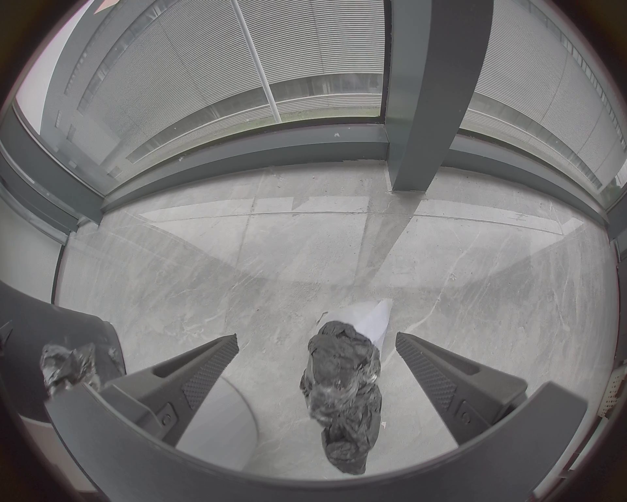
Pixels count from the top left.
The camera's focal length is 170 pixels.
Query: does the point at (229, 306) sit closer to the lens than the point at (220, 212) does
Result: Yes
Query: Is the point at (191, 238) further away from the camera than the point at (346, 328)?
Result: Yes
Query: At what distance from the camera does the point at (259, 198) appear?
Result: In camera coordinates, the point at (259, 198) has a depth of 12.3 inches.
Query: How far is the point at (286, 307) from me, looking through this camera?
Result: The point at (286, 307) lies at roughly 9.2 inches from the camera.
